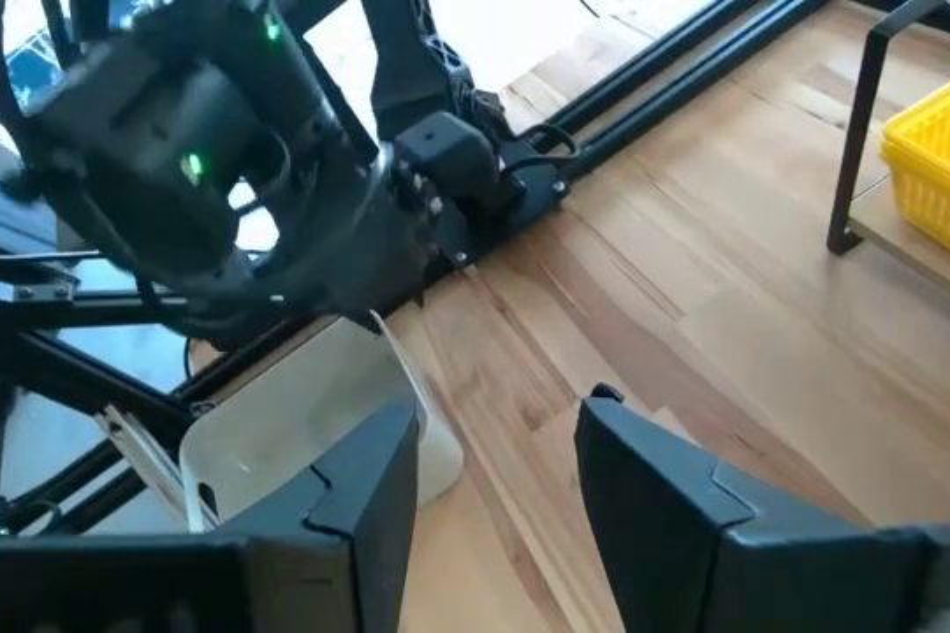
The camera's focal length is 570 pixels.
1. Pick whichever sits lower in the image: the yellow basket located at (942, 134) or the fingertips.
the fingertips
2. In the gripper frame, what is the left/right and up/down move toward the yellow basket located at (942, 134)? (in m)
0.290 to the right / 0.040 up
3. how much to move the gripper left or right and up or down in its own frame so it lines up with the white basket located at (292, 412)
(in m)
0.145 to the left / 0.199 down
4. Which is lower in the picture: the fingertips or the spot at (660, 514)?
the spot at (660, 514)
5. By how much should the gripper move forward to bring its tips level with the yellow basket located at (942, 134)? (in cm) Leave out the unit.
26.5
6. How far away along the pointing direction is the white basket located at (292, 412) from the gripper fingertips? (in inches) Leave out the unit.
13.6
